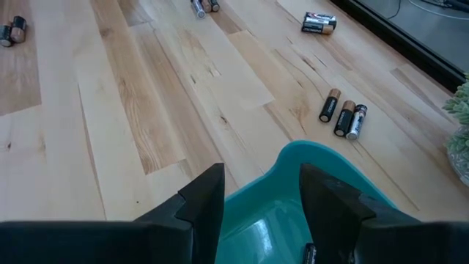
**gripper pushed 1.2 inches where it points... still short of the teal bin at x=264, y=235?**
yes

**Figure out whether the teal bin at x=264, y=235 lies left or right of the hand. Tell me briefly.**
With respect to the fingers, the teal bin at x=264, y=235 is located on the right.

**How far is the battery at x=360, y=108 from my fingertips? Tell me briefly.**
The distance from the fingertips to the battery at x=360, y=108 is 8.7 inches.

